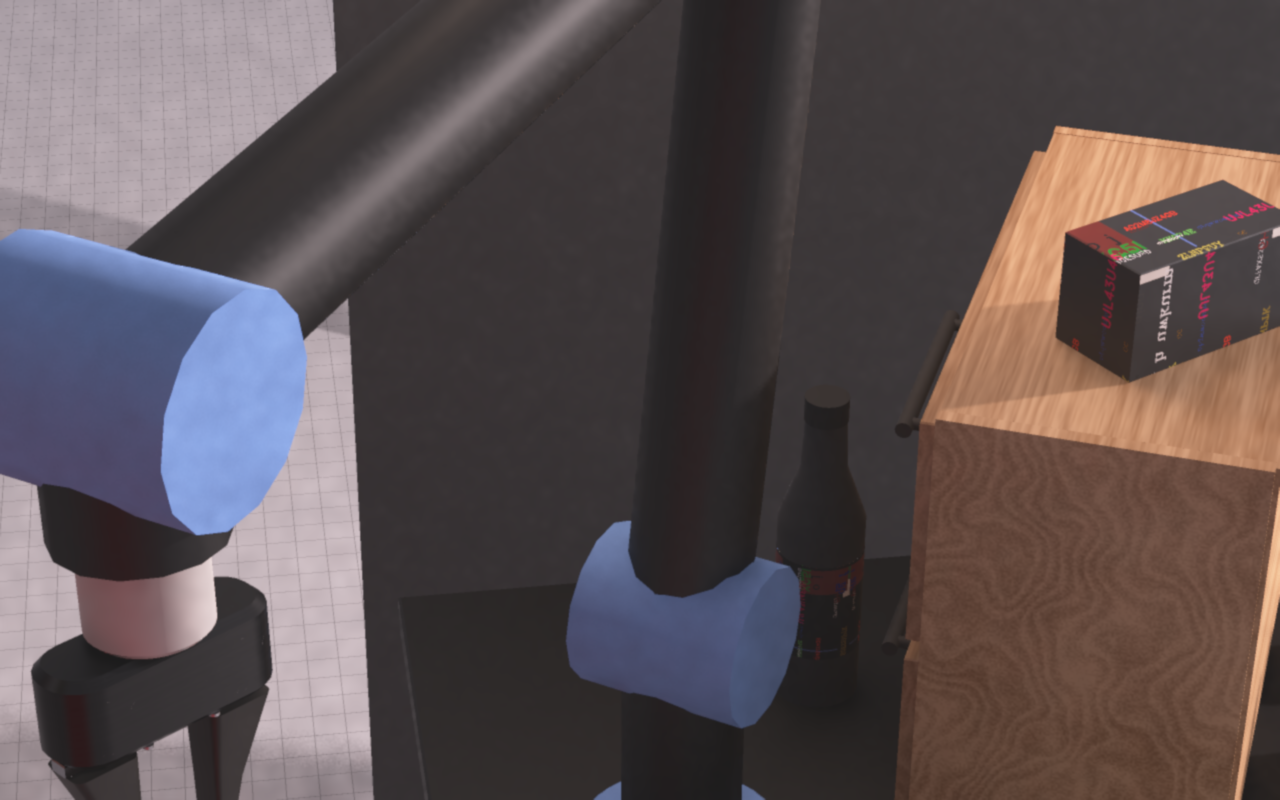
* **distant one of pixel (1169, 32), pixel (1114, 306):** pixel (1169, 32)
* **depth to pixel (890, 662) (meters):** 2.00
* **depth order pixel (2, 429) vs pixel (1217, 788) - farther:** pixel (1217, 788)
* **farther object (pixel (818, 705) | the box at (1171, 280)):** pixel (818, 705)
